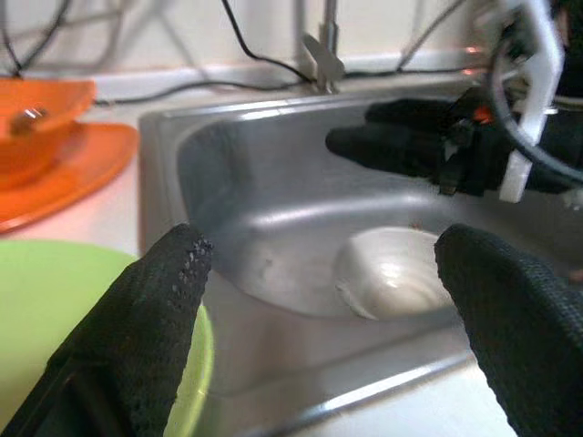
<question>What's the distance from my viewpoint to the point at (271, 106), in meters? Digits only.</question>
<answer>0.482</answer>
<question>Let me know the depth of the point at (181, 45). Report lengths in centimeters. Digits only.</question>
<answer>49.3</answer>
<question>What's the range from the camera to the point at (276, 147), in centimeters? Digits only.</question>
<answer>49.5</answer>
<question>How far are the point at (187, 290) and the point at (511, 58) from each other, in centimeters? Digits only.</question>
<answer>19.3</answer>
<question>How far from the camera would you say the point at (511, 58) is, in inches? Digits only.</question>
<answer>7.2</answer>
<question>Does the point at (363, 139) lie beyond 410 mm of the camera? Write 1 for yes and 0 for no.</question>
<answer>0</answer>
